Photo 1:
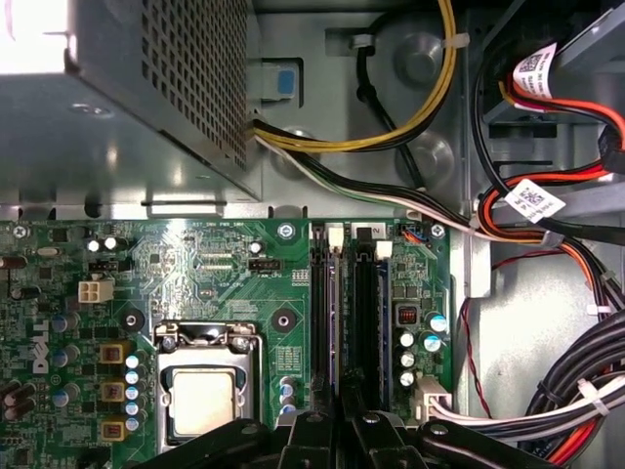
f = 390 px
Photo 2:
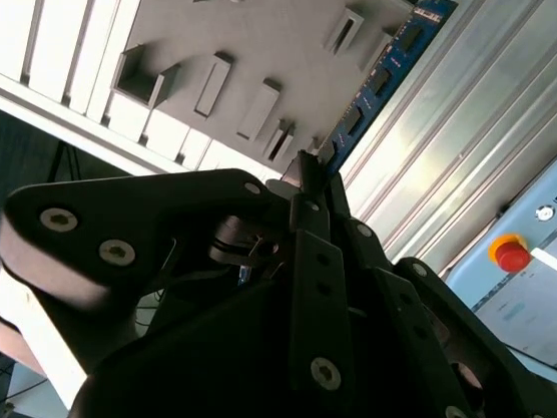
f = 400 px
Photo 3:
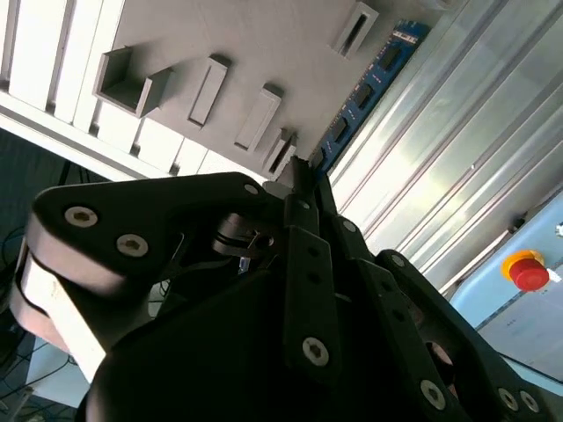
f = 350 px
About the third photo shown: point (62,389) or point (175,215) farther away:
point (62,389)
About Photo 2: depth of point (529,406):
0.086m
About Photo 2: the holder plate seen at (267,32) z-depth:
0.331m
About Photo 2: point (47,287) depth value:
0.072m
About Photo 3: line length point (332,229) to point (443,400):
0.071m
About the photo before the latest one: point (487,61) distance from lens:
0.333m
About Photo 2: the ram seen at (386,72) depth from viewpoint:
0.140m
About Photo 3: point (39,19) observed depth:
0.271m
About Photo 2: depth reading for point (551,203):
0.360m
